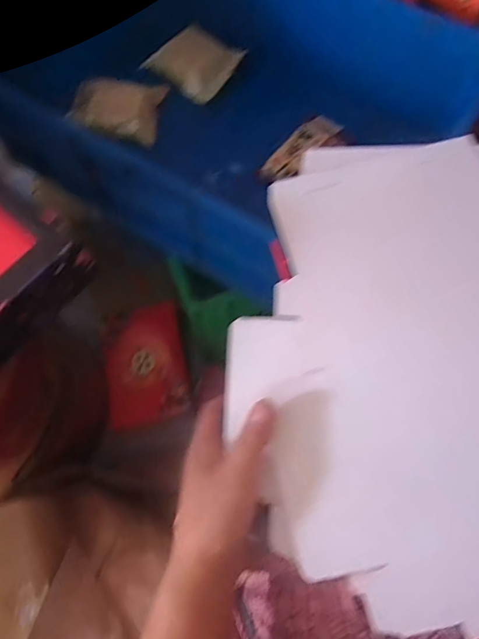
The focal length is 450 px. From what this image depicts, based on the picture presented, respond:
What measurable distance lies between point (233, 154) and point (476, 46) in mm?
298

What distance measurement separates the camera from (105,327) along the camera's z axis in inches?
30.90

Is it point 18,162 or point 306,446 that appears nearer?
point 306,446

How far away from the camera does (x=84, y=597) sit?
18.01 inches

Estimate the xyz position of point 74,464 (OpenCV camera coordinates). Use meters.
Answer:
(-0.219, 0.192, 0.590)

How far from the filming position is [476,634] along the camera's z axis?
0.26 m

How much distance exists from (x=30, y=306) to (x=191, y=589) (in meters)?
0.22

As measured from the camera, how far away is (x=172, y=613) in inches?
10.32

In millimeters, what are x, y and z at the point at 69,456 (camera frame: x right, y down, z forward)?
(-223, 180, 586)

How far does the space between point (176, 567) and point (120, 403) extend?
1.640 feet

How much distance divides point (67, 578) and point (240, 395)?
0.31 metres

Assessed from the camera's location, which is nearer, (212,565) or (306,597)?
(212,565)

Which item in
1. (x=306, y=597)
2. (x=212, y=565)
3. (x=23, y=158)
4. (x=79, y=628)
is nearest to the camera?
(x=212, y=565)

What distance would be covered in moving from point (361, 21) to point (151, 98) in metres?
0.28

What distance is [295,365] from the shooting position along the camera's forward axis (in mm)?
336

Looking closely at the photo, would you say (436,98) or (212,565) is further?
(436,98)

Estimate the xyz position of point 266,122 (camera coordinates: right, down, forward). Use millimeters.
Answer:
(37, -276, 627)

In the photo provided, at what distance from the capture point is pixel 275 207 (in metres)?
0.39

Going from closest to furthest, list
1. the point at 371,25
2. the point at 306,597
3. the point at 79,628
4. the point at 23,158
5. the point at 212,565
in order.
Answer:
the point at 212,565, the point at 306,597, the point at 79,628, the point at 371,25, the point at 23,158

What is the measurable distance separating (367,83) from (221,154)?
20.6 cm

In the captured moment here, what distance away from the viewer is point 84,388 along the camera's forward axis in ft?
2.06

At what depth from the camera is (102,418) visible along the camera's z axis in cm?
66.4

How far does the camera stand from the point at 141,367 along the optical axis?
0.72 meters
